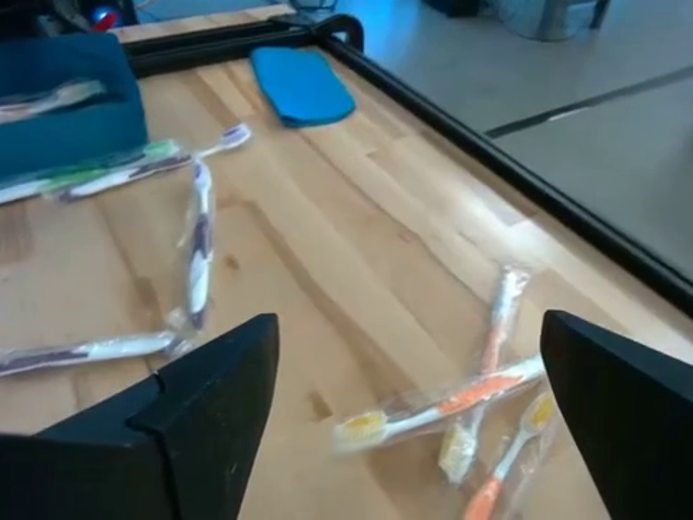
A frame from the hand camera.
Question: From the camera's view, can you rule out the orange-red handle near <487, 499> being to the left of the toothbrush near <368, 428>?
[A] yes
[B] no
Answer: A

Question: Which is horizontally closer to the image's left edge, the orange-red handle near <487, 499> or the toothbrush near <368, 428>?
[A] the toothbrush
[B] the orange-red handle
Answer: A

